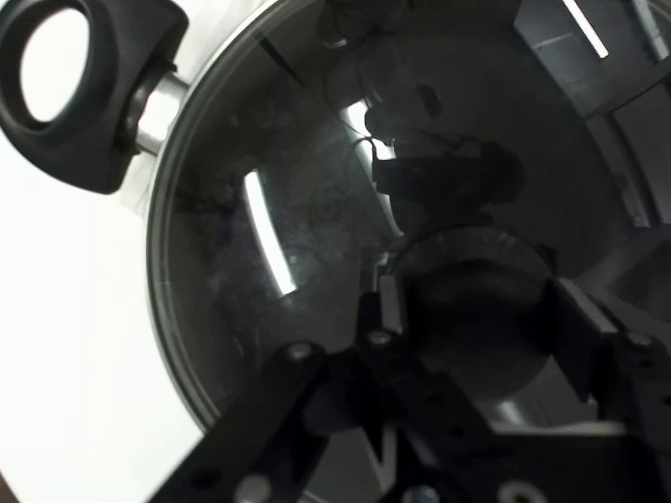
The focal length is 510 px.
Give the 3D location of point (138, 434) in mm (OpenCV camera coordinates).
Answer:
(-133, 124, 361)

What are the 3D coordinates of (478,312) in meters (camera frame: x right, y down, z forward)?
(0.042, 0.018, 0.149)

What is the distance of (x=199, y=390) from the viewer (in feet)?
0.743

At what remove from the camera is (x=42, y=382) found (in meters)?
0.360

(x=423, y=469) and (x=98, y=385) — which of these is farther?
(x=98, y=385)

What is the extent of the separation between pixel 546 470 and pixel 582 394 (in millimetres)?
67

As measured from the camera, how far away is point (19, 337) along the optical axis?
0.354 metres

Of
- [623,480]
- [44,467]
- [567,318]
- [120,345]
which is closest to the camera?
[623,480]

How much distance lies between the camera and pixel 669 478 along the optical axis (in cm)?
7.2

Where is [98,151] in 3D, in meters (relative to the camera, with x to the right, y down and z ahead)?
(-0.092, -0.039, 0.210)

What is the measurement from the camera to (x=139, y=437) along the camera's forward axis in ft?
1.186

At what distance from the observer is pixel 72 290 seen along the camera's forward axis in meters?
0.341

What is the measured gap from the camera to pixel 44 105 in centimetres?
31.6

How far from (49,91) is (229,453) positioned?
0.975 ft

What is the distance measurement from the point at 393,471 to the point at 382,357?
0.96 inches

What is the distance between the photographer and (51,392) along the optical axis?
361 millimetres

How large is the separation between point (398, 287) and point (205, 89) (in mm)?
109

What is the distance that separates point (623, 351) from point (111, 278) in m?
0.303

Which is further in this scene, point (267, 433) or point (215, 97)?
point (215, 97)

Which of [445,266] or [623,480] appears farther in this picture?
[445,266]

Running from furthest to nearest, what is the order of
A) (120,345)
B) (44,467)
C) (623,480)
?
1. (44,467)
2. (120,345)
3. (623,480)

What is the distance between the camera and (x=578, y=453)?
0.088m

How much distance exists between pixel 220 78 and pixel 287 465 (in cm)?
15.1
